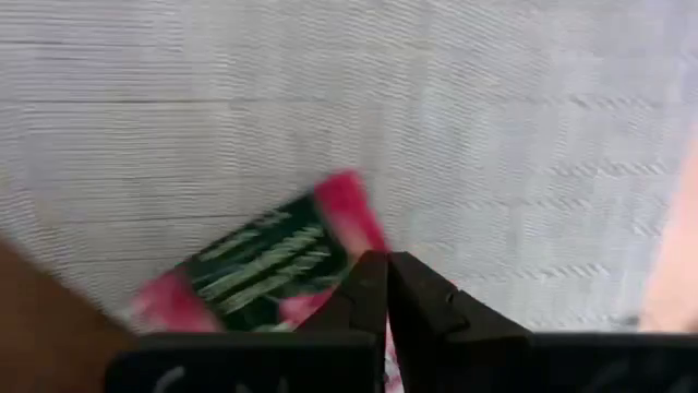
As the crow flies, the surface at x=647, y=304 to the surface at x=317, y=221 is 5.2 inches.
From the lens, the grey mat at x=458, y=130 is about 4.0 inches away.
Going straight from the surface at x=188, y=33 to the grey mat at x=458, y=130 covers 2.9 inches.
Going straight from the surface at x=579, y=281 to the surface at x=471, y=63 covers 3.4 inches.
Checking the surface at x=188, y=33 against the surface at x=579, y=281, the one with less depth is the surface at x=188, y=33.
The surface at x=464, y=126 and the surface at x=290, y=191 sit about 2.1 inches from each other.
